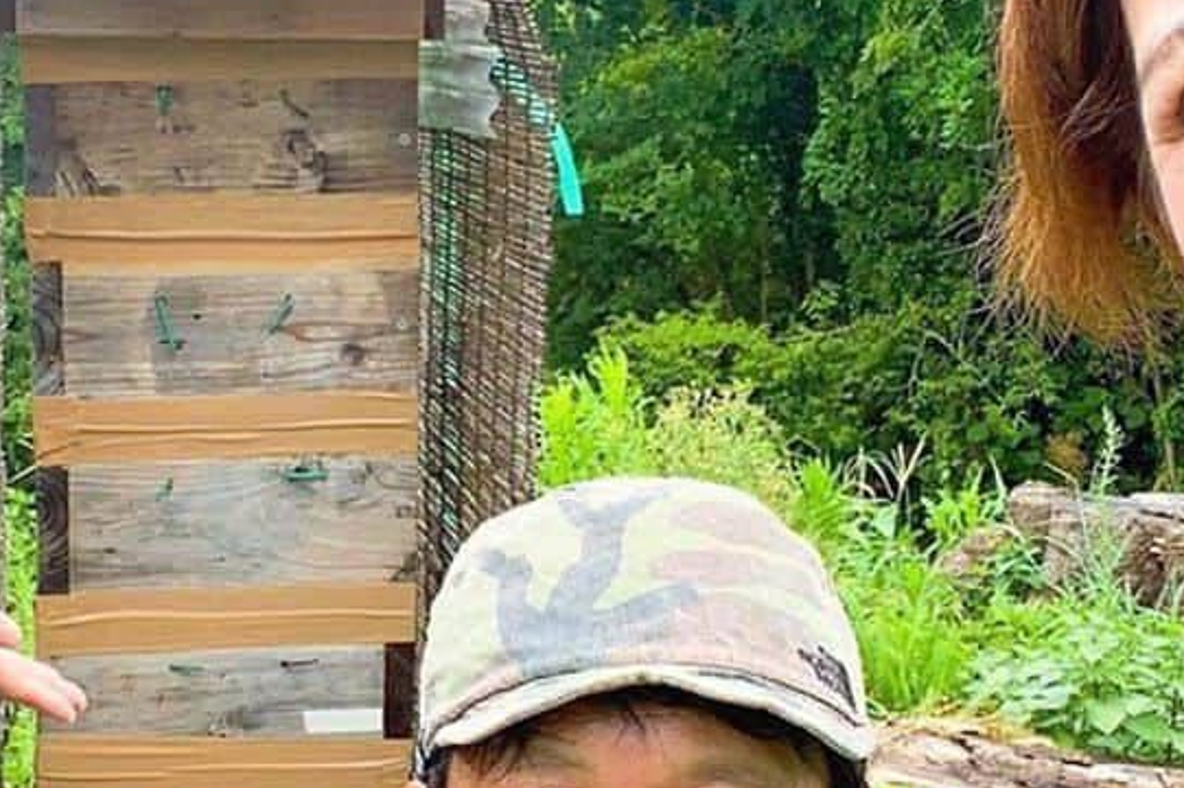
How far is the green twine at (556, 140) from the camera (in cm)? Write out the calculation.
Edge pixels: (499, 48), (581, 217)
Physical span ≈ 23.8 cm
Apparent span = sqrt((581 - 499)^2 + (217 - 48)^2) = 188 px
Focal length ≈ 1890 px
Distance from the camera = focal length * physical span / apparent span = 1890 * 23.8 / 188 = 239.3 cm
